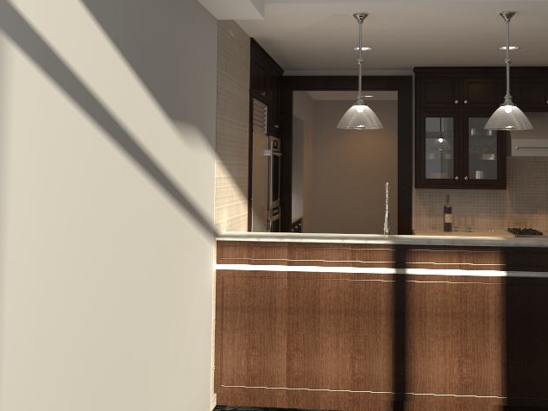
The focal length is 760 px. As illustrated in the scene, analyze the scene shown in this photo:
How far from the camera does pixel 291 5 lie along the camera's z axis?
4859 mm

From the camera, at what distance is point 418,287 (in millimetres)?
4859

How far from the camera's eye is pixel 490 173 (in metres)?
7.68

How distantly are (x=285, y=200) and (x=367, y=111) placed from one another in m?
3.32

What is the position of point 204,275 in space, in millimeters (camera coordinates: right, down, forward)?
(-416, 419, 4713)

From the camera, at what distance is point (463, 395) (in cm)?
485

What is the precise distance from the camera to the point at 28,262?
2.34 m

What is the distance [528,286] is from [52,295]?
3210 millimetres

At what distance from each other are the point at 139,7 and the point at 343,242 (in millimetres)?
2205

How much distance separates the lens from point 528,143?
7324mm

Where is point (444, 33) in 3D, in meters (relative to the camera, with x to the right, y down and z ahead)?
(1.32, -1.33, 5.77)

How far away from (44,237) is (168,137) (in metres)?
1.45

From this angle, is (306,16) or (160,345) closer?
(160,345)

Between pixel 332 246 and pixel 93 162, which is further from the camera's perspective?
pixel 332 246

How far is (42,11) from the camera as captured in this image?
2337 mm

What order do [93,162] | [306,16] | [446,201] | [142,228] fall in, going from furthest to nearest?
[446,201], [306,16], [142,228], [93,162]

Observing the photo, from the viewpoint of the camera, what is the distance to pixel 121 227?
3.16m

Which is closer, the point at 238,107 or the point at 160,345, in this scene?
the point at 160,345

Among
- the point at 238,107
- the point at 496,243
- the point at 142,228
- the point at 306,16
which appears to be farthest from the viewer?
the point at 238,107

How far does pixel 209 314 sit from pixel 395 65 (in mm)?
3826

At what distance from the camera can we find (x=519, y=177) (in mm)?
7926

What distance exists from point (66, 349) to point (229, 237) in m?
2.37

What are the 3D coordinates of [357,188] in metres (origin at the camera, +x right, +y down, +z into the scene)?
(1.28, -0.26, 11.68)
